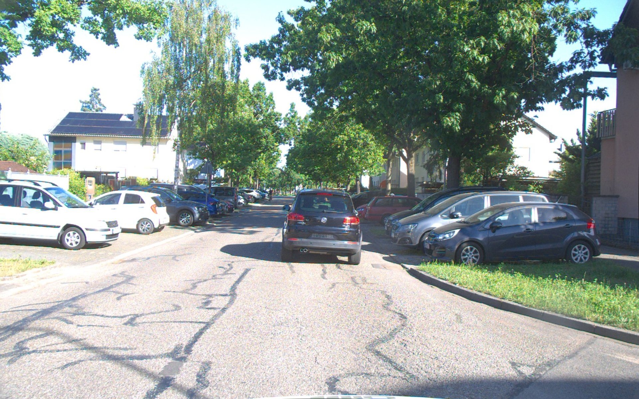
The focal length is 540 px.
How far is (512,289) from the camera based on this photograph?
8.69m

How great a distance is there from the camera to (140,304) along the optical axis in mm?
7543

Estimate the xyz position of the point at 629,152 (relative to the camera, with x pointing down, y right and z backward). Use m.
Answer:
(-1.56, 11.42, -20.12)

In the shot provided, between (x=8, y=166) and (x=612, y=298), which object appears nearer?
(x=612, y=298)

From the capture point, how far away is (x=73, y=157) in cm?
5569

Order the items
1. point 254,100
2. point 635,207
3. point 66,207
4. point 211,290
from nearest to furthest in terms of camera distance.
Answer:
point 211,290 < point 66,207 < point 635,207 < point 254,100

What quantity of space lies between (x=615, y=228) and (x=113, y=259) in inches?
711

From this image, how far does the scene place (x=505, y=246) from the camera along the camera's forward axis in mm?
12357

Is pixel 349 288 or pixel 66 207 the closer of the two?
pixel 349 288

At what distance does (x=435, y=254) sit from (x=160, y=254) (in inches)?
289

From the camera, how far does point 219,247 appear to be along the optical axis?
51.0 feet

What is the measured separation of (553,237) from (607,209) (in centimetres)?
1002

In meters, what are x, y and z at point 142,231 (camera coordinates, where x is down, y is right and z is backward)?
(1.22, -6.53, -19.26)

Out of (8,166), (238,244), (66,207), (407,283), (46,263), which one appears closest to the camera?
(407,283)

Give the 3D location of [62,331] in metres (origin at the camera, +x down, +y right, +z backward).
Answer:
(1.45, -2.95, -6.03)

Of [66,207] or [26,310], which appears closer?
[26,310]

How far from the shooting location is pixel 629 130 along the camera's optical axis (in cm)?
2011

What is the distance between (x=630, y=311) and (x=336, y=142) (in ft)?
166

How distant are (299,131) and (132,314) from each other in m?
55.2

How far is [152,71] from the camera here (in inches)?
1012

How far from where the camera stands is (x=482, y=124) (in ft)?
62.8

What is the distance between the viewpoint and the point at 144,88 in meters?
25.4

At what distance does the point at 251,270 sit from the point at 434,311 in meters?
4.79
